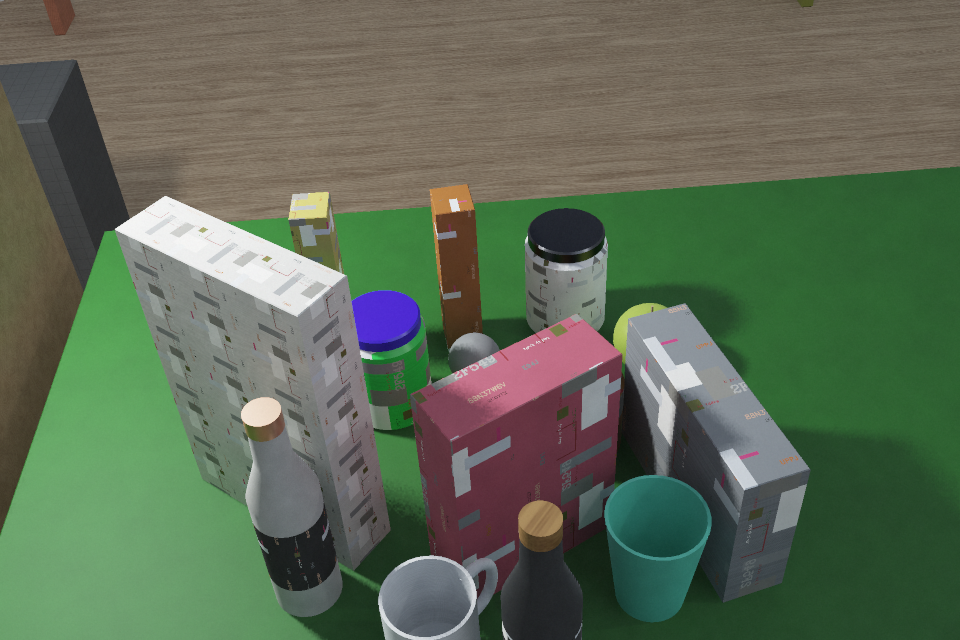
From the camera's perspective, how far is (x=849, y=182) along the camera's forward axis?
4.457 ft

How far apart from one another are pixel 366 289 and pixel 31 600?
500 mm

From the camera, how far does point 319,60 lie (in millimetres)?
3209

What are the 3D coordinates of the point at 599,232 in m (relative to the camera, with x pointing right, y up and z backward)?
(0.126, 0.092, -1.094)

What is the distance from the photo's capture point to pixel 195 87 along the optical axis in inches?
122.75

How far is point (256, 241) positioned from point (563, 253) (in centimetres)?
37.3

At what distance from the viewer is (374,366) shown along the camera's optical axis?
1002 mm

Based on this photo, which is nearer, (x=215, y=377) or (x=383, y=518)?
(x=215, y=377)

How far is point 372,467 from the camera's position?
903 millimetres

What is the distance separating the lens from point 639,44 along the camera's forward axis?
3188 mm

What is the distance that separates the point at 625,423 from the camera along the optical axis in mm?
1033

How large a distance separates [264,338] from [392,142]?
2.112 meters

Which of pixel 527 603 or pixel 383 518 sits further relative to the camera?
pixel 383 518

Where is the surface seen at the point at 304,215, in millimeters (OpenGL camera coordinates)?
(-174, 104, -1026)

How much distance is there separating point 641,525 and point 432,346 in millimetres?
357

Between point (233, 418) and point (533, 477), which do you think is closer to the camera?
point (533, 477)

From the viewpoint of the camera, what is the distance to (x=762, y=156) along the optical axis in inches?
106.24
